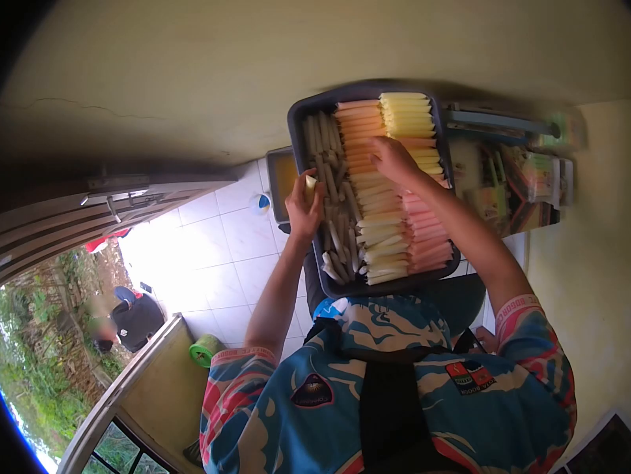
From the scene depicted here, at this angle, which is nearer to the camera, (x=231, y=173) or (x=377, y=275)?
(x=377, y=275)

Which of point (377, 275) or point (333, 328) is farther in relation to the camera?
point (377, 275)

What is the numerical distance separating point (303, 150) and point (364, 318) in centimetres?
39.8

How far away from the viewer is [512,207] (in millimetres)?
645

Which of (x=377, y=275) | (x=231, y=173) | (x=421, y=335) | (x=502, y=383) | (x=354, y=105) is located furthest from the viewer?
(x=231, y=173)

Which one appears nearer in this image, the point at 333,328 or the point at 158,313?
the point at 333,328

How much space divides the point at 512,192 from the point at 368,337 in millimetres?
738

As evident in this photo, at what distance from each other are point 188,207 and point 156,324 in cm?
129.0

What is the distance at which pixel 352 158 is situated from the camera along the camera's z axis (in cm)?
59.0

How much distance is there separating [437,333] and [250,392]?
0.386m

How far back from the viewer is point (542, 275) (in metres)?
0.974

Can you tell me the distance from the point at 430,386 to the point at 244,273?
1.417 m

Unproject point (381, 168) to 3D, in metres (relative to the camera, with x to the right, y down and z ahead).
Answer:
(0.132, -0.141, 0.467)

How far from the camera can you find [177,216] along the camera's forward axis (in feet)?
4.726

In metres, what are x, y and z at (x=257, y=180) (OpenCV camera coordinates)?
(-0.345, -0.329, 1.364)

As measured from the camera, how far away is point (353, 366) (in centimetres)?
27.4

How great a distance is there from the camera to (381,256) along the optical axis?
58.8 centimetres

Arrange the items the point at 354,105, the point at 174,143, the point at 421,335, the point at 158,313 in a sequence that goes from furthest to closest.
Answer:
the point at 158,313, the point at 174,143, the point at 354,105, the point at 421,335

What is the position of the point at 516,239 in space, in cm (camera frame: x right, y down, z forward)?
(115.9, 1.2, 104.9)

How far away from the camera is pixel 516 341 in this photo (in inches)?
8.08

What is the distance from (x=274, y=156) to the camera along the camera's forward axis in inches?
49.42

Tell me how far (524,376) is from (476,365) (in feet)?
0.218

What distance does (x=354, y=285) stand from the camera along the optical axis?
61.0cm
